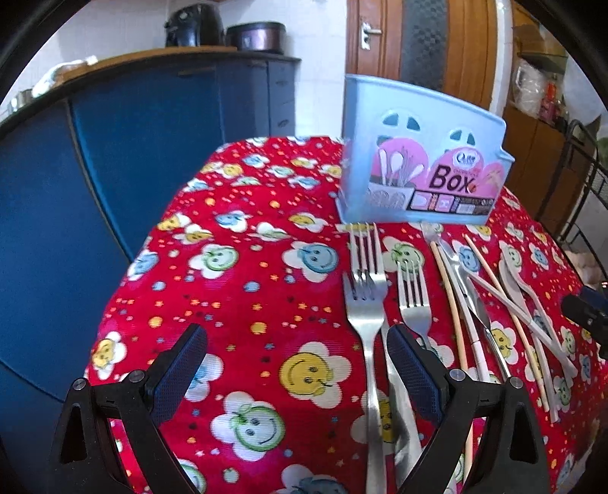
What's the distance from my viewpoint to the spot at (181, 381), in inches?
The spot at (181, 381) sits about 3.0 inches away.
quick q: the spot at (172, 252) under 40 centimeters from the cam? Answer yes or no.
Yes
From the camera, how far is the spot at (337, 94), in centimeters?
Roughly 109.5 centimeters from the viewpoint.
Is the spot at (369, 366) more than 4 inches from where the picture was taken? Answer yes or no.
Yes
